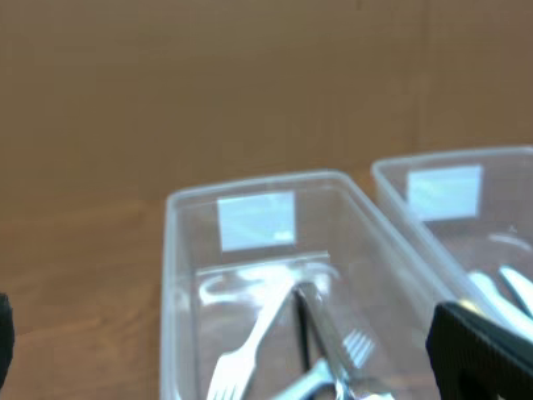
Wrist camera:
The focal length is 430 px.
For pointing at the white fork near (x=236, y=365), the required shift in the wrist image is down.
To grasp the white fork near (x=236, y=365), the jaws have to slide right.
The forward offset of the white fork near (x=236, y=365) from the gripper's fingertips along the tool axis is 15.8 cm.
